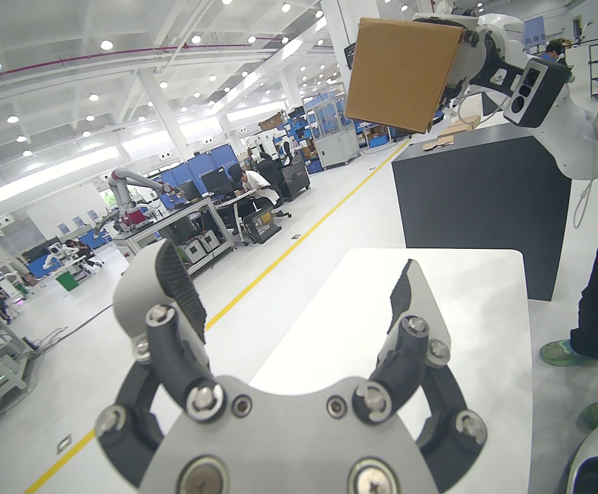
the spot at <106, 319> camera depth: 3.11 m
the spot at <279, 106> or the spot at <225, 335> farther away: the spot at <279, 106>
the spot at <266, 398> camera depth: 0.06 m
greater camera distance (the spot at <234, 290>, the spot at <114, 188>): the spot at <114, 188>
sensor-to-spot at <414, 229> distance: 1.32 m
